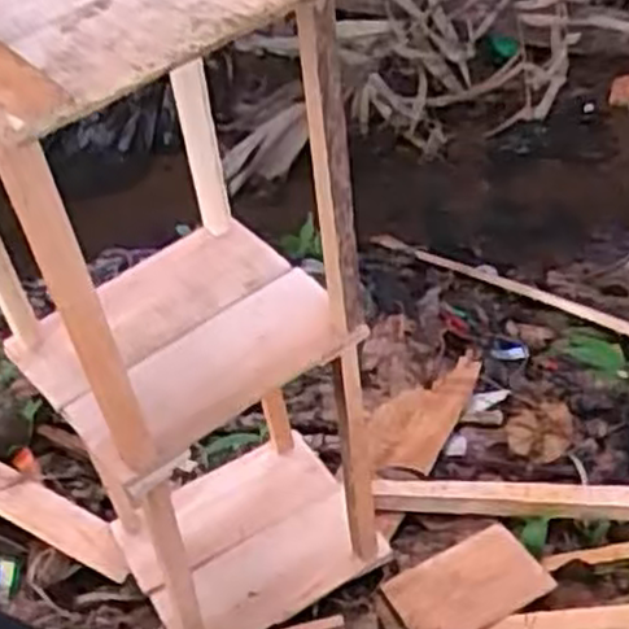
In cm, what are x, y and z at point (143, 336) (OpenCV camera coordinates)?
(-14.8, 2.0, 85.2)

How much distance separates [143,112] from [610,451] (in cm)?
138.3

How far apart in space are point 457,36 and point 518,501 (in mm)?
1226

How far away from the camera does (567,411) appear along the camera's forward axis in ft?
4.123

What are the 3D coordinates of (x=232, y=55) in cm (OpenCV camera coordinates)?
(-19.0, -59.9, 232.8)

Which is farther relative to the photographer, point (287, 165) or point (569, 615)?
point (287, 165)

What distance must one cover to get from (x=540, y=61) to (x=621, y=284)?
66.4 centimetres

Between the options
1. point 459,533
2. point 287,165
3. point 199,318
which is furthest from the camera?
point 287,165

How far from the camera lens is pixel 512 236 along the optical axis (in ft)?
5.531

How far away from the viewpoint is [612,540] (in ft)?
3.570

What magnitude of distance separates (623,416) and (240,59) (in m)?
1.359

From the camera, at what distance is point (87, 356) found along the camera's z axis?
2.187ft

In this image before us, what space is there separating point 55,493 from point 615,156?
1343 mm

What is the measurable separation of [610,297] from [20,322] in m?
0.995

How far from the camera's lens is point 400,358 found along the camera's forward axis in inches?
51.07

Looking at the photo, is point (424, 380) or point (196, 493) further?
point (424, 380)

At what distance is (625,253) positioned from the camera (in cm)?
165.4

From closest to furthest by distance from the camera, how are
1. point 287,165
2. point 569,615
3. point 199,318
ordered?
point 199,318, point 569,615, point 287,165

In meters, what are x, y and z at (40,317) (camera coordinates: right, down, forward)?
(-0.234, 0.003, 0.843)

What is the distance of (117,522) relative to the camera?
109.3cm

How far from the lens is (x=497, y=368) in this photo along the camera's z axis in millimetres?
1303

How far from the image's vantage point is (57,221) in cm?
57.9

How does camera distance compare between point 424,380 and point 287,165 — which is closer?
point 424,380
